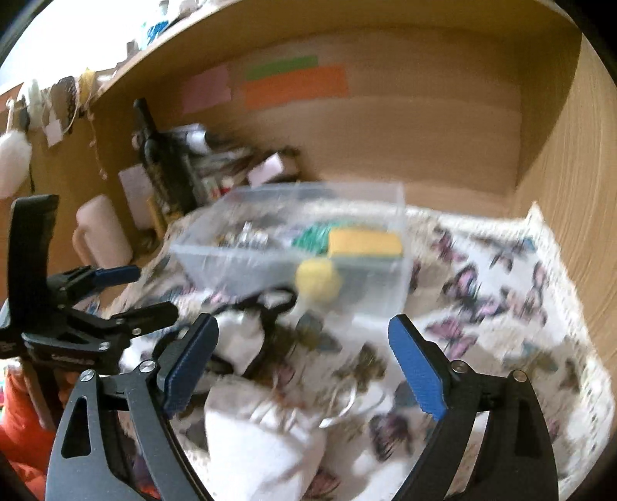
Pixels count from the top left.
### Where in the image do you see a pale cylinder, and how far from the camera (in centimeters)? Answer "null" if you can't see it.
(102, 231), 32.8 cm

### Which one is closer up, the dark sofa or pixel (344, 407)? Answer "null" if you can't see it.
null

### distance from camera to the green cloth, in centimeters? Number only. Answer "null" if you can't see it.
28.2

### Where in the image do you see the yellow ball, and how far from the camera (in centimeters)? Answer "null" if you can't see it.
(318, 278), 20.4 cm

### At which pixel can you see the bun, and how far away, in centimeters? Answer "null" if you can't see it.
null

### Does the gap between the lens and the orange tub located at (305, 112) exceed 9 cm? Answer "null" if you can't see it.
null

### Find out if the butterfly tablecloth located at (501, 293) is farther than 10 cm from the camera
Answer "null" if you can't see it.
yes

